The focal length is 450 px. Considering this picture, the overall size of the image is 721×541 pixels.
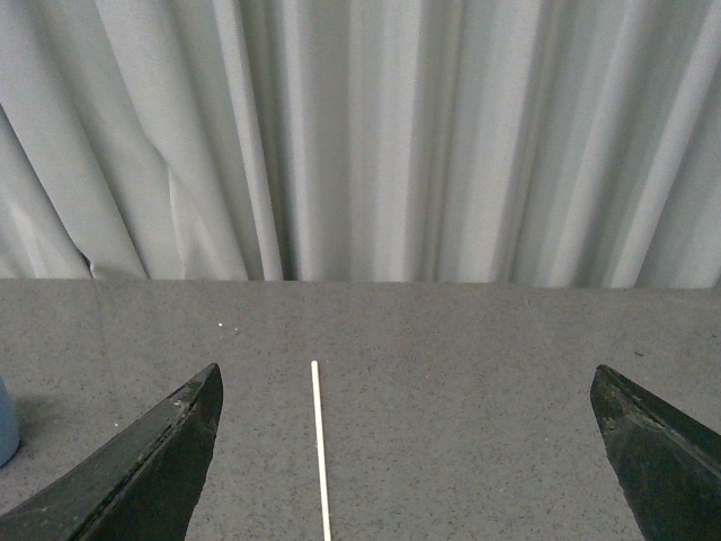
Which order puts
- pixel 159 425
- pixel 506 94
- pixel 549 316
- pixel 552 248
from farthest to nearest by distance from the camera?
pixel 552 248, pixel 549 316, pixel 506 94, pixel 159 425

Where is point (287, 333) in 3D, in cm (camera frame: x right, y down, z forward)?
(-9.3, 7.3, 57.2)

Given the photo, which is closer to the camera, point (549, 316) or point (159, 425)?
point (159, 425)

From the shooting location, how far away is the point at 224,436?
43.0cm

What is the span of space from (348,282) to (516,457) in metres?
0.40

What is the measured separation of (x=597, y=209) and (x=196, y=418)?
2.243 ft

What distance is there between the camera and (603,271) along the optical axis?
2.297 feet

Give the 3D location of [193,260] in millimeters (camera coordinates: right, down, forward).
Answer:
(-252, -22, 673)

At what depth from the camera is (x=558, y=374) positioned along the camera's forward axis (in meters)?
0.51

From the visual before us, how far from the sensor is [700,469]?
0.07 metres

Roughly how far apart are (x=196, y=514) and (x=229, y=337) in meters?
0.23

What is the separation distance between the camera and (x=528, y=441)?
1.401 ft

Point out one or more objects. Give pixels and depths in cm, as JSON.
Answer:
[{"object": "chopstick", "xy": [320, 450], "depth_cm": 41.8}]

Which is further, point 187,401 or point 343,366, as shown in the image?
point 343,366

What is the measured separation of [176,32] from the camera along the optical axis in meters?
0.51

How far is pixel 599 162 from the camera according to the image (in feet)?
1.94

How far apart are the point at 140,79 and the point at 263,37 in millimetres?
153

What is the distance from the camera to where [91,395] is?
0.48m
